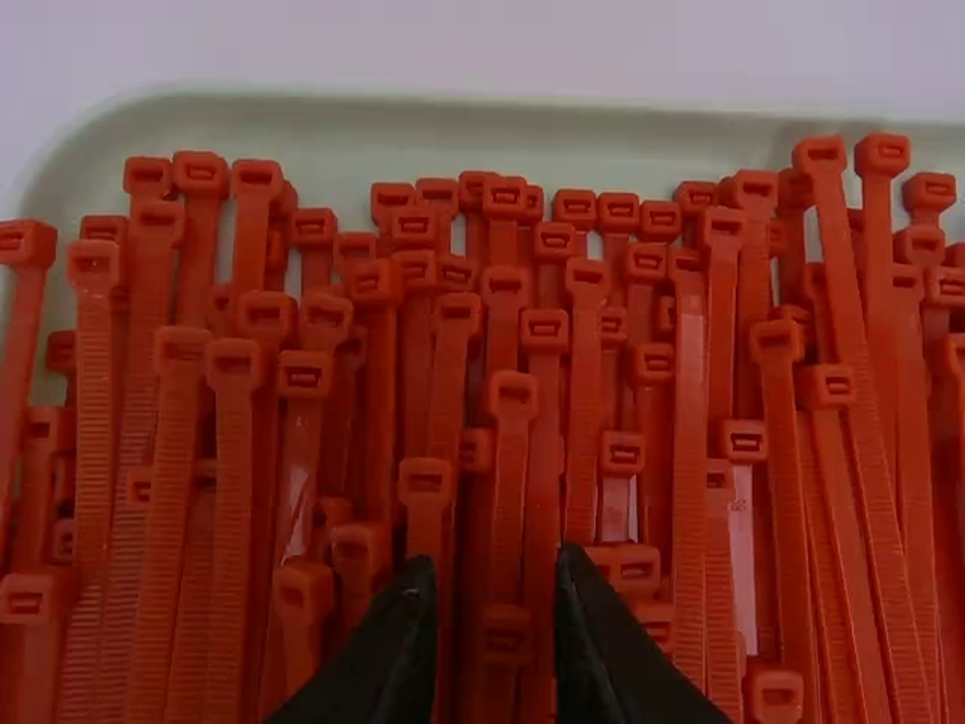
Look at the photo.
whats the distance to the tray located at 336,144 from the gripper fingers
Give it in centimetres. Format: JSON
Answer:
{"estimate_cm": 9.8}
